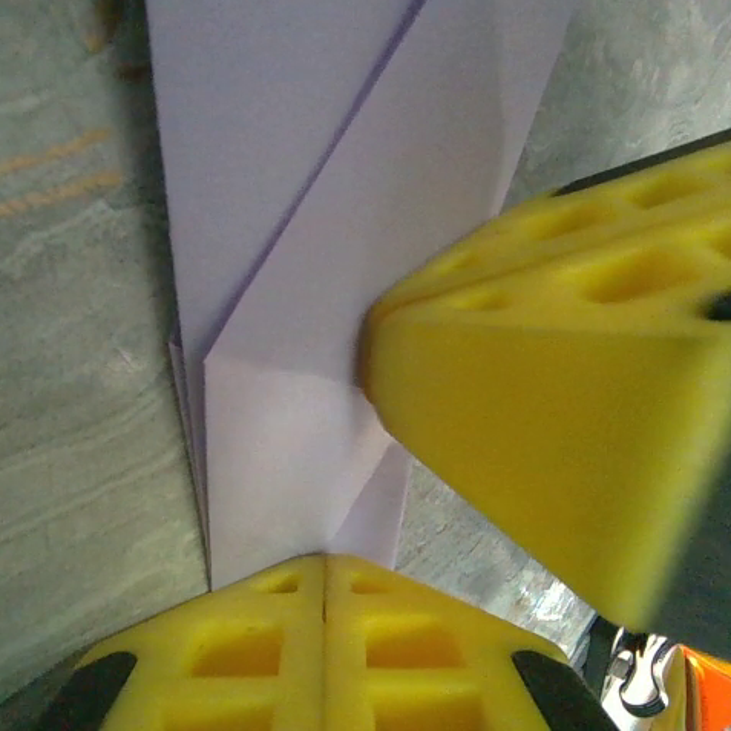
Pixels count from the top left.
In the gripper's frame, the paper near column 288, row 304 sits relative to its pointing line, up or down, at 5 centimetres up.
